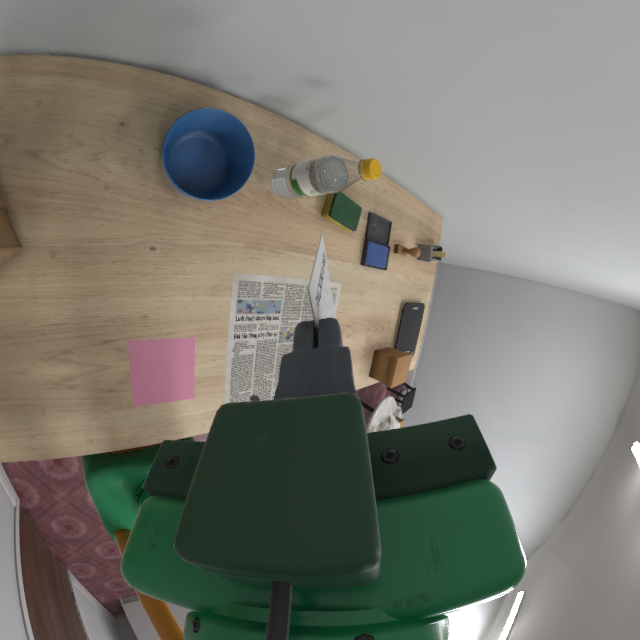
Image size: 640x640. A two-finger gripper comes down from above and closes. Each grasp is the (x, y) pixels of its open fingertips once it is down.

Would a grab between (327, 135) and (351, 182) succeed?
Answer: No

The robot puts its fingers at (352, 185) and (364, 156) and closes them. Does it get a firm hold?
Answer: Yes

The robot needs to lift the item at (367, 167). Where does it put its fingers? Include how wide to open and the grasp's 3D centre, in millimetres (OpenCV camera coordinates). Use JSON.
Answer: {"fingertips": [[355, 152], [361, 187]], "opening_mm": 54, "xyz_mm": [56, -218, 367]}

